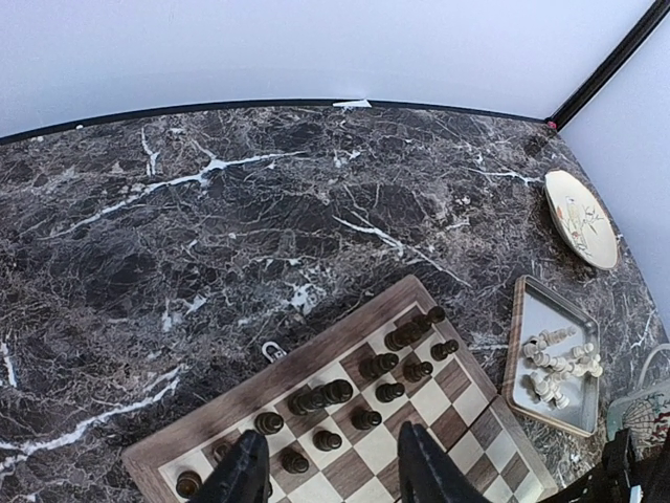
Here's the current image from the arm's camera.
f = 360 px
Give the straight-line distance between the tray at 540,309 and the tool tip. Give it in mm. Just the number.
407
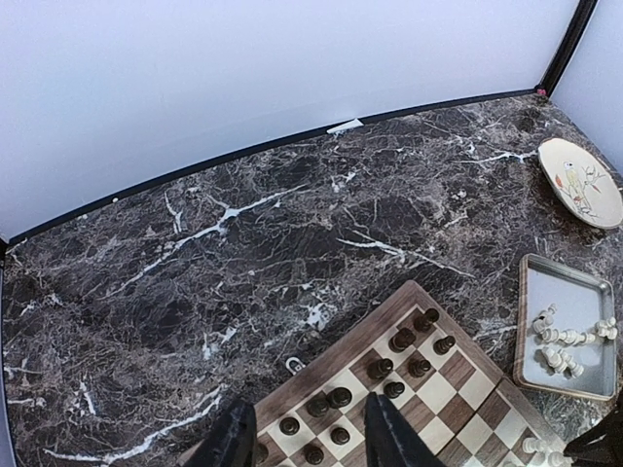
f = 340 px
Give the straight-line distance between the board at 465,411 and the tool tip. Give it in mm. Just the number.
248
